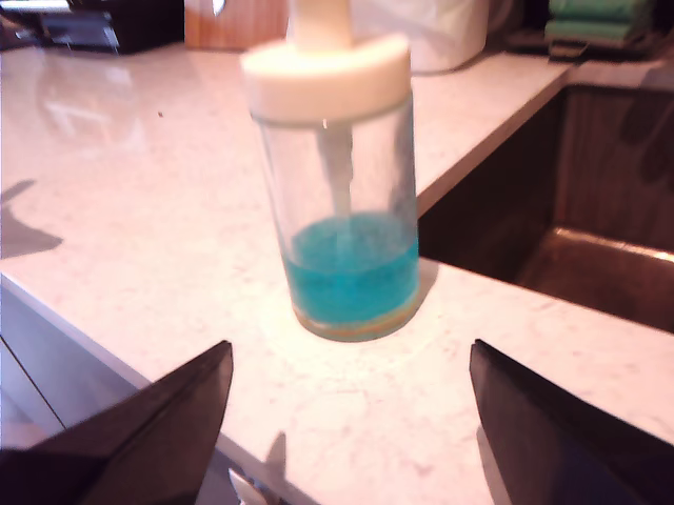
Checking pixel (174, 207) against pixel (224, 379), the farther from the camera turns out to be pixel (174, 207).
Of pixel (553, 85) and pixel (469, 318), the camera is farther from pixel (553, 85).
The camera is separated from pixel (240, 427) by 18 cm.
